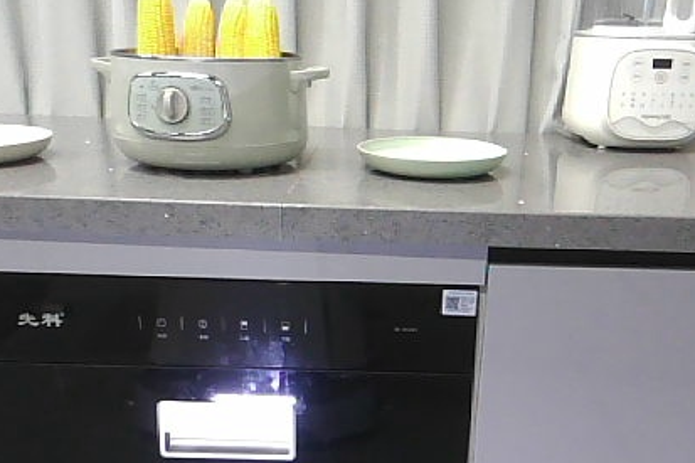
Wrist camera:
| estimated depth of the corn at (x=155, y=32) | 106.5 cm |
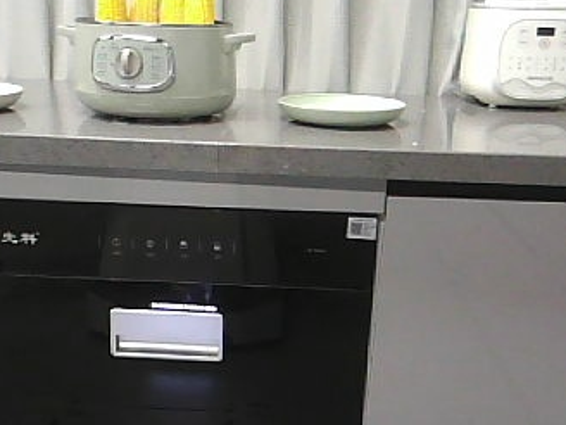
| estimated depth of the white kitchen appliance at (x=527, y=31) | 145.3 cm |
